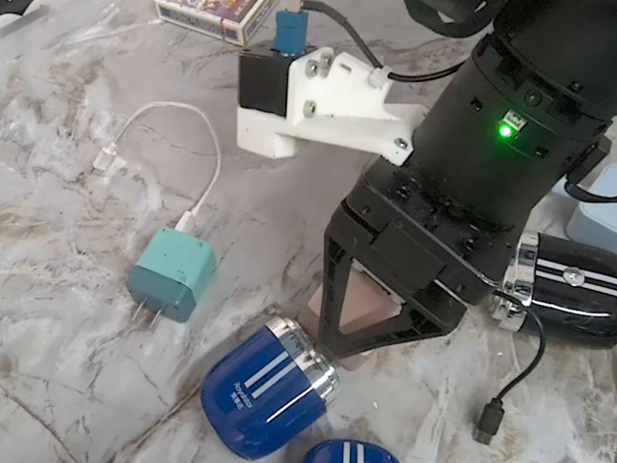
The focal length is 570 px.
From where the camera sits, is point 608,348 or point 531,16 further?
point 608,348

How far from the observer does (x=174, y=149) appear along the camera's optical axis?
1.393ft

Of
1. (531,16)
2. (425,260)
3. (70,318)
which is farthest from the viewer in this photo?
(70,318)

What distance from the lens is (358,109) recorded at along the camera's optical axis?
27.3cm

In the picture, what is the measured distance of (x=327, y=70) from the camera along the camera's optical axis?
0.276m

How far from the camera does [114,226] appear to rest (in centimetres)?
38.9

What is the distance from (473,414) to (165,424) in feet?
0.563

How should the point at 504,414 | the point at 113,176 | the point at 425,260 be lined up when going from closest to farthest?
the point at 425,260 < the point at 504,414 < the point at 113,176

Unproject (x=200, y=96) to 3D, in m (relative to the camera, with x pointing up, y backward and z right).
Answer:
(0.099, -0.451, -0.089)

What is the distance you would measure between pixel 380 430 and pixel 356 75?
17.6 centimetres

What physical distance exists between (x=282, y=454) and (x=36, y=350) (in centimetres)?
16.6

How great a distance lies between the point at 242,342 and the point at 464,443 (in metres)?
0.129

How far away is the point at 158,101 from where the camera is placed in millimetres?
449

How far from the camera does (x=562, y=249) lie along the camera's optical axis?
1.117 ft

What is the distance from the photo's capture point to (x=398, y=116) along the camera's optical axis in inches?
10.60

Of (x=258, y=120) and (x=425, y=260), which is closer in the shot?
(x=425, y=260)

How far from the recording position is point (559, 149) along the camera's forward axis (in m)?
0.223

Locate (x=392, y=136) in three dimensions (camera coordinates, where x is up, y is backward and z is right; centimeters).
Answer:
(3.8, -26.0, 3.4)

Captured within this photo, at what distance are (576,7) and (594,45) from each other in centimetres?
1.3

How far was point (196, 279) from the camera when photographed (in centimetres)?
34.1

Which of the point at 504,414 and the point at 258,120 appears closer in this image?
the point at 258,120

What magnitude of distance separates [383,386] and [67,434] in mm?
185

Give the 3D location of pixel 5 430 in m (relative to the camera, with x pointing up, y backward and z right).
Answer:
(-0.112, -0.315, -0.182)
